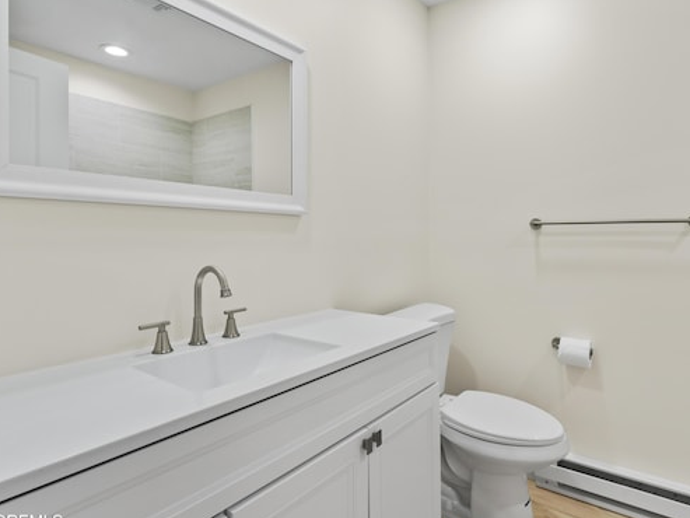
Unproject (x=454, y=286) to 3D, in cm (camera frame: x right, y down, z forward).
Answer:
(60, 15, 218)

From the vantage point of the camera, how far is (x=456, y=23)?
6.99ft

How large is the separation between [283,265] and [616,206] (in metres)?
1.43

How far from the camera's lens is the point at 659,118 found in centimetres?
158

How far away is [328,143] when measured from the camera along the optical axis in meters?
1.63

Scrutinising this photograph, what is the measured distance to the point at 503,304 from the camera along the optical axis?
2.02 meters

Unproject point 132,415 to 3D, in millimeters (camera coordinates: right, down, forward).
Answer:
(-347, 256, 703)

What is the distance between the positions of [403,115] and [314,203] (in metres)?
0.83

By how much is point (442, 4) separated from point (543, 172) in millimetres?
1110

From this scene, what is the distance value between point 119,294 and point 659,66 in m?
2.11

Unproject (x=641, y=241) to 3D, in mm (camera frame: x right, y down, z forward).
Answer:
(1243, -74, 1629)

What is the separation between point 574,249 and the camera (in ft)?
5.91

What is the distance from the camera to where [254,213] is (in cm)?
138

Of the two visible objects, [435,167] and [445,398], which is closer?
[445,398]

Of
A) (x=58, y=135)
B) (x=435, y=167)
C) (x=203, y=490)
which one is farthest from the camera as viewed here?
(x=435, y=167)

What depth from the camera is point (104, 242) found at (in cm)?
105

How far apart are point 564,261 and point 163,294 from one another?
65.2 inches

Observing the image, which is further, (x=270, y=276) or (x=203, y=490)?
(x=270, y=276)

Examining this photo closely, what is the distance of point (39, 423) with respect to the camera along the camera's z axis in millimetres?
699

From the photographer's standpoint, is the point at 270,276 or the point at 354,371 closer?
the point at 354,371

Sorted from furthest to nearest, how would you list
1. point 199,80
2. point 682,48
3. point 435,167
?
1. point 435,167
2. point 682,48
3. point 199,80

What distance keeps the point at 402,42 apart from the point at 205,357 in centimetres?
177

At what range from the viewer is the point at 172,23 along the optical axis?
1166 millimetres
